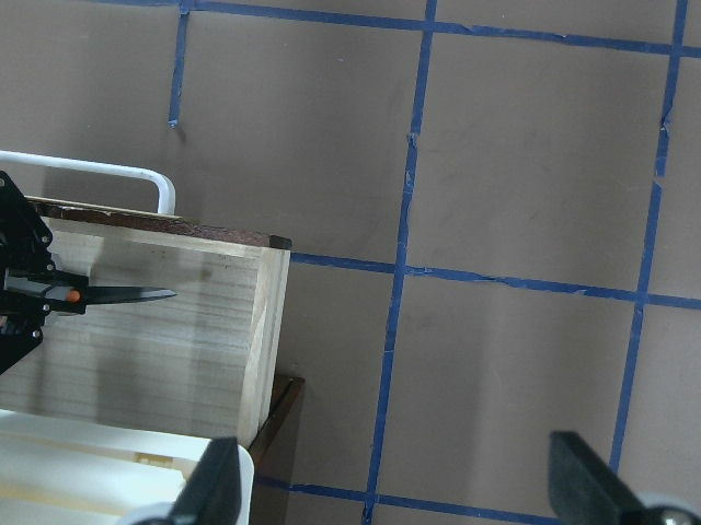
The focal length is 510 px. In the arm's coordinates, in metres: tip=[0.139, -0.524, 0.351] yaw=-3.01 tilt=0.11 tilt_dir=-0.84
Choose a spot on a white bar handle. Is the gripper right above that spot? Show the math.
White bar handle: pixel (167, 190)
Going straight down, the gripper lands at: (388, 319)
Offset right in the image ~ -0.157 m
Offset up in the image ~ 0.112 m
Image right, in the arm's axes = (cos(yaw), sin(yaw)) = (cos(-3.01), sin(-3.01)) = (-0.991, -0.131)
Image up, in the arm's axes = (-sin(yaw), cos(yaw)) = (0.131, -0.991)
Move = offset right * image right + offset up * image up = -0.157 * (-0.991, -0.131) + 0.112 * (0.131, -0.991) = (0.170, -0.090) m
New position = tip + move = (0.139, -0.524) + (0.170, -0.090) = (0.309, -0.614) m
Length of the move = sqrt(0.170**2 + (-0.090)**2) = 0.192 m
Lined up (within 0.02 m)? 0.192 >= 0.02, so no
